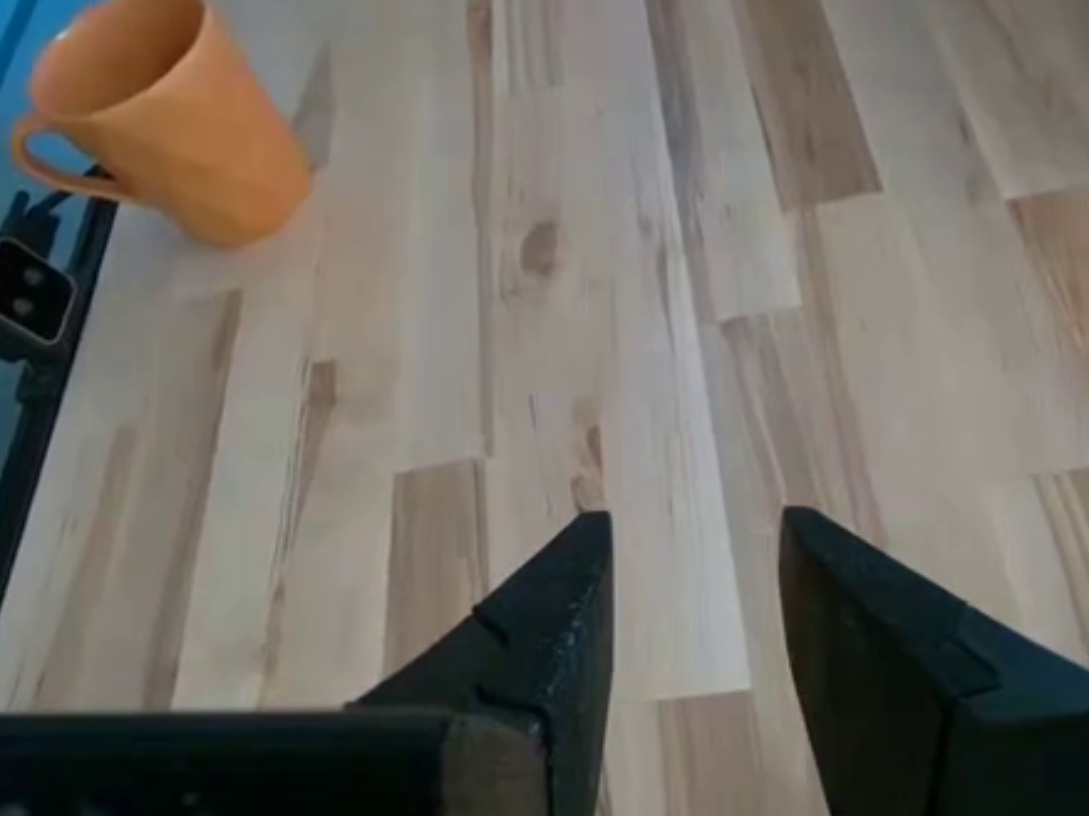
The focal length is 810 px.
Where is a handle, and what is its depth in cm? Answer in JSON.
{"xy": [88, 184], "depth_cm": 39.6}
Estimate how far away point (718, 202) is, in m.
0.360
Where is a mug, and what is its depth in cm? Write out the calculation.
Pixel: (192, 132)
Edge pixels: (144, 204), (213, 12)
Size in pixels = sqrt((213 - 144)^2 + (204 - 12)^2) = 204 px
Actual size: about 9.6 cm
Depth = focal length * actual size / size in pixels = 810 * 9.6 / 204 = 38.1 cm
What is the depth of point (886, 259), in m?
0.327
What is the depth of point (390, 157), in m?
0.424
